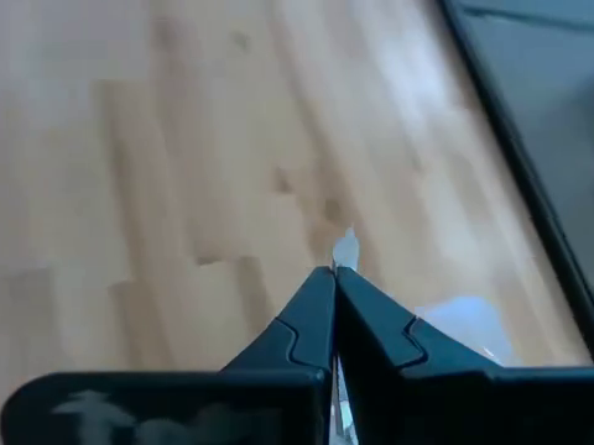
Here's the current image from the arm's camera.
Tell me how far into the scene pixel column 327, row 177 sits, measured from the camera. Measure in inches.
About 14in.

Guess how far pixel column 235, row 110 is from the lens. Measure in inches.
About 13in.

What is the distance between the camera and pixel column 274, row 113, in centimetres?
About 35cm.

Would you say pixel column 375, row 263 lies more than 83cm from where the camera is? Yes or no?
No.

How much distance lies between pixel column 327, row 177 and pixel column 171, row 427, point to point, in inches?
About 13in.

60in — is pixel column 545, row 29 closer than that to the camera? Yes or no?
No.

